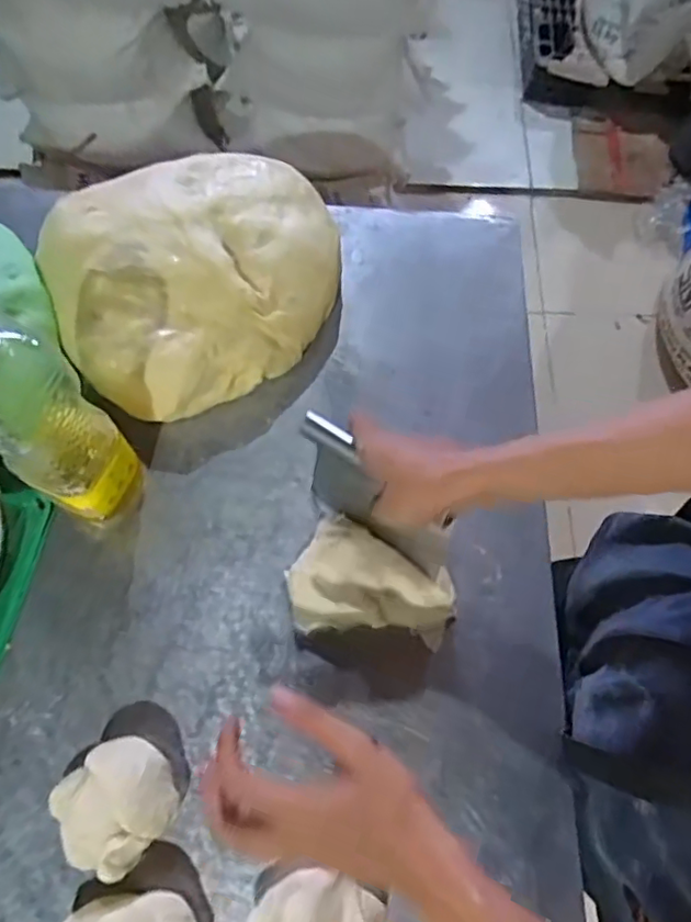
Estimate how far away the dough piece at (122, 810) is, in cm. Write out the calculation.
Endpoints: (165, 757), (65, 858)
Physical size ≈ 10.9 cm
Size in pixels = √((165 − 65)² + (858 − 757)²) = 142 px
Focal length ≈ 630 px
Distance from the camera = focal length × physical size / size in pixels = 630 × 10.9 / 142 = 48.4 cm
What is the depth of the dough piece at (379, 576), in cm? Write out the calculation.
Endpoints: (291, 565), (442, 639)
Physical size ≈ 14.5 cm
Size in pixels = √((442 − 291)² + (639 − 565)²) = 168 px
Distance from the camera = focal length × physical size / size in pixels = 630 × 14.5 / 168 = 54.4 cm
